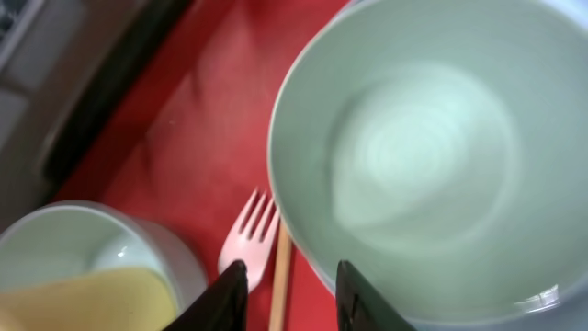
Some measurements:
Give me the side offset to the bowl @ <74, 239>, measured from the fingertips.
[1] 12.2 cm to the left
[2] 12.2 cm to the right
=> 1
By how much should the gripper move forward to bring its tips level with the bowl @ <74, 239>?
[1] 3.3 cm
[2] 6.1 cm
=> 2
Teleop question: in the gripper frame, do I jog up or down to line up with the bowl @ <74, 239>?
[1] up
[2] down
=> 2
